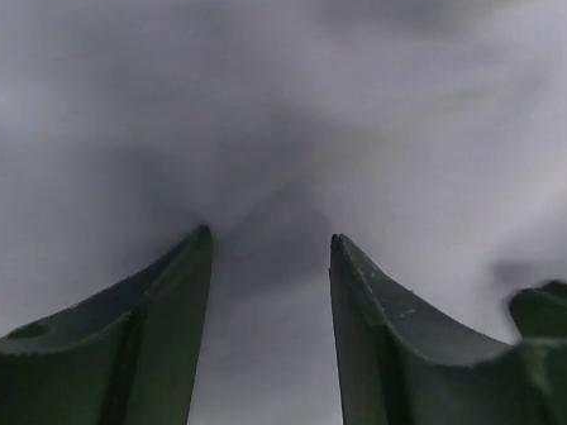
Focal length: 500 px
**Question:** Check if pixel [38, 316] is closer to camera than pixel [541, 215]. (Y/N)
**Answer:** Y

**Question:** Pixel [9, 264] or pixel [287, 362], farther from camera?
**Answer:** Pixel [287, 362]

**Question:** Pixel [396, 98] — depth (cm)?
**Answer:** 16 cm

